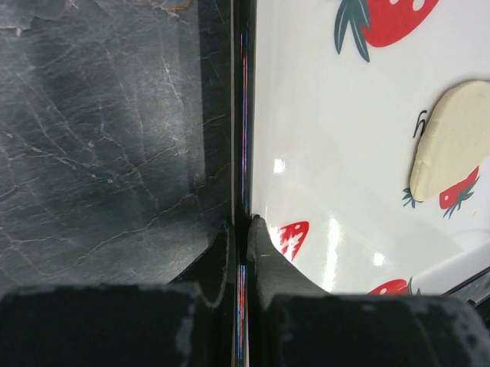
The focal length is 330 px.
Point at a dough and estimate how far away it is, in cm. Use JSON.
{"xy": [465, 126], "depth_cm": 20.9}
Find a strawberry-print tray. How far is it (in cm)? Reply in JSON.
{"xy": [362, 59], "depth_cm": 15.0}
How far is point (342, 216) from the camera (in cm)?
19.1
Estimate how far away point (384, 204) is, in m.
0.21
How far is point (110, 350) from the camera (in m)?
0.03
